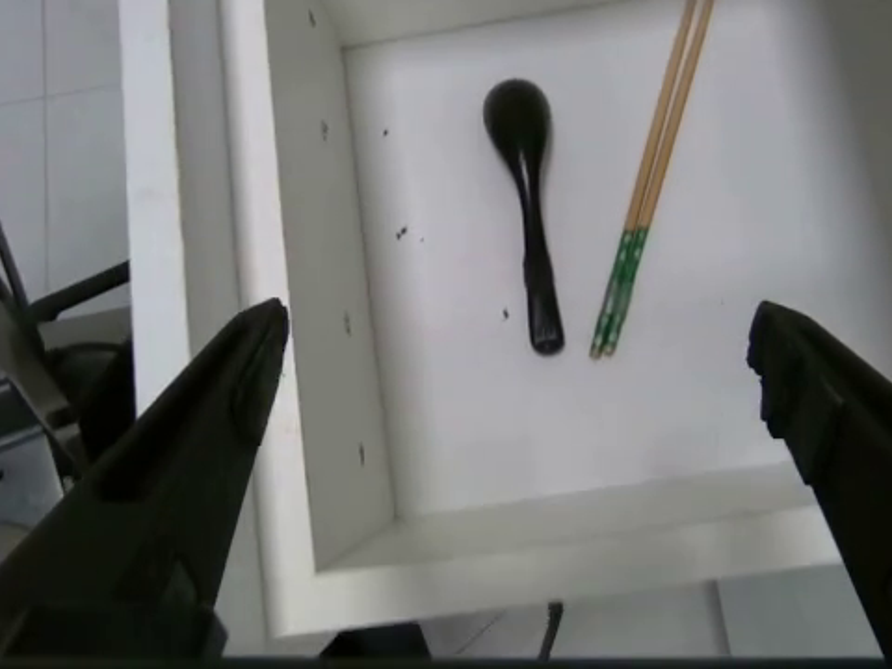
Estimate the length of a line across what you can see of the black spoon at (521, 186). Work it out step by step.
Real size ~ 15.7 cm
Opposite edges: (515, 80), (532, 347)
Apparent size = sqrt((532 - 515)**2 + (347 - 80)**2) = 268 px
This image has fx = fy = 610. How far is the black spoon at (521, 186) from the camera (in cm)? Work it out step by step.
Distance from the camera = focal length * real size / apparent size = 610 * 15.7 / 268 = 35.7 cm
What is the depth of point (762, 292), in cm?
34.0
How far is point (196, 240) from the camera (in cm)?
18.4
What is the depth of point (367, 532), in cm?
26.6
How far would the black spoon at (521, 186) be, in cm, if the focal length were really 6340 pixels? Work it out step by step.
Distance from the camera = focal length * real size / apparent size = 6340 * 15.7 / 268 = 371.4 cm
